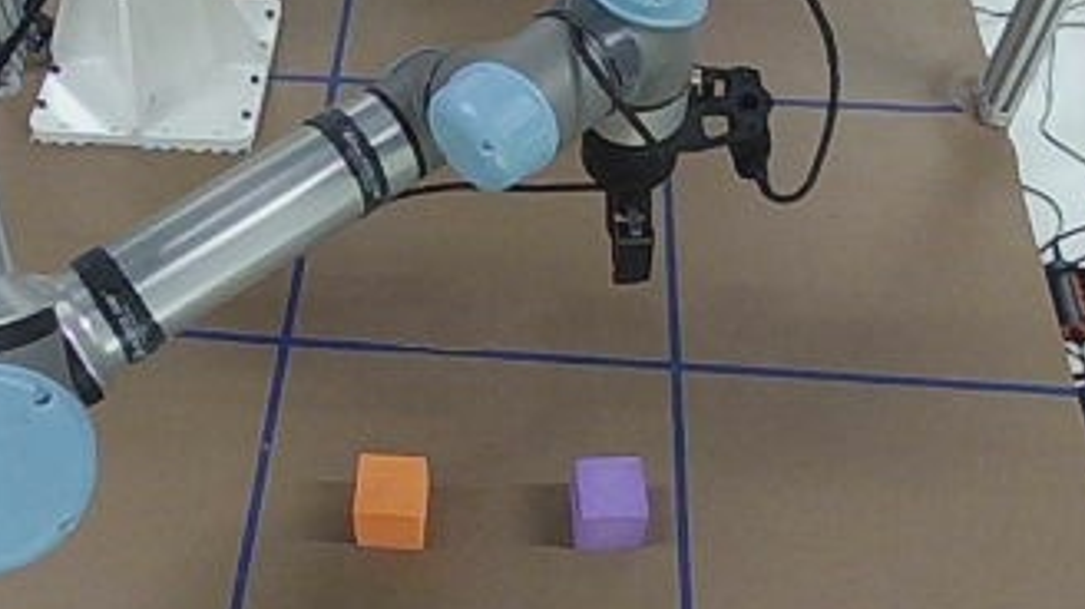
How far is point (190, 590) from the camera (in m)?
1.089
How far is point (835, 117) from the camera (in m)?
1.447
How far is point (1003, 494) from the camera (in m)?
1.149
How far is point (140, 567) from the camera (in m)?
1.101
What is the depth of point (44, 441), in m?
0.619
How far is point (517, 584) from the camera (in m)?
1.095
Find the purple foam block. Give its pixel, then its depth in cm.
(610, 491), 108.2 cm
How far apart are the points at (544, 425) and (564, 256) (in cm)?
21.9
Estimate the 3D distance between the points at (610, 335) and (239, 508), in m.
0.414
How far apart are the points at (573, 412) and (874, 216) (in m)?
0.435
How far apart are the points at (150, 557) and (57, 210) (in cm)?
45.8
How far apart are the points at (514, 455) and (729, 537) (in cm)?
21.4
